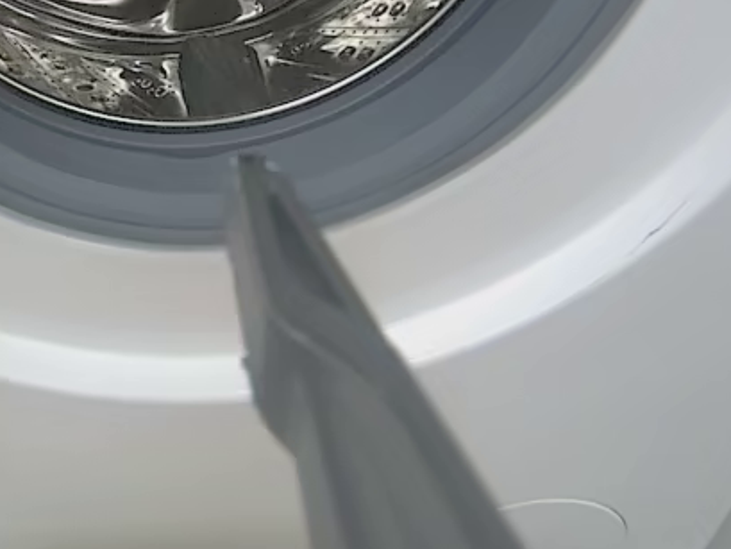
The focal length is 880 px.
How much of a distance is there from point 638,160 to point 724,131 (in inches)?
1.33

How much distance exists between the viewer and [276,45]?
0.729 meters

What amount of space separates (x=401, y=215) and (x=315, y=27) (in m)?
0.358

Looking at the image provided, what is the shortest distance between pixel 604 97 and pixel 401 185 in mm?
89

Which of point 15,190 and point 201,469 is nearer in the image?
point 15,190

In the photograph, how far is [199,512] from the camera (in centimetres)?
50.3

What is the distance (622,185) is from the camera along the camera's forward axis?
16.88 inches

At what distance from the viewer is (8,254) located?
1.274 ft

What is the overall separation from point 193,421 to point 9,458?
0.098 meters

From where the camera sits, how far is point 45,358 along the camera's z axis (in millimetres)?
421

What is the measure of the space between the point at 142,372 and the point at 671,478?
29.8cm

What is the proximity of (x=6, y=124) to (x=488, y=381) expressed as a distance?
0.262 metres

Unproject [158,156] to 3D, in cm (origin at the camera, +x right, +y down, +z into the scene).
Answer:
(-9.8, -5.5, 42.2)

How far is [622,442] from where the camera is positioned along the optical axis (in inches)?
20.76

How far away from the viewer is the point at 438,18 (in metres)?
0.434

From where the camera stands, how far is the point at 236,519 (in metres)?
0.513

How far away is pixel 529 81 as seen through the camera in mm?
382

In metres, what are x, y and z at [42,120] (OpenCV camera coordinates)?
(-0.153, -0.072, 0.407)

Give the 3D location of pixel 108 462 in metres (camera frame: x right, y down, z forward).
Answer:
(-0.131, 0.099, 0.462)
